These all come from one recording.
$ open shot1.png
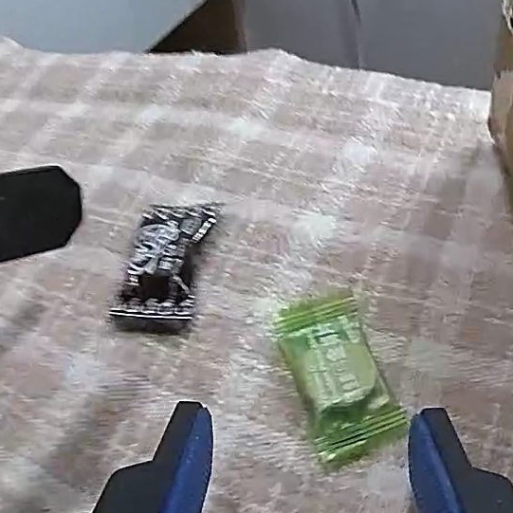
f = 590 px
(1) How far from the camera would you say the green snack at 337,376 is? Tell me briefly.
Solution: 6.0 inches, roughly.
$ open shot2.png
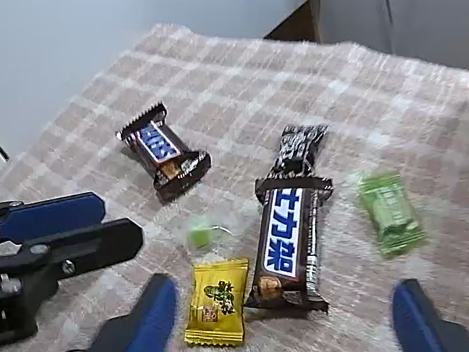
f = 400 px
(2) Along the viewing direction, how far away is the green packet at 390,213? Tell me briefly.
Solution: About 7.7 inches from the camera.
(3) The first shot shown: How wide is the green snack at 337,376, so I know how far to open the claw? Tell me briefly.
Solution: The green snack at 337,376: about 0.9 inches.
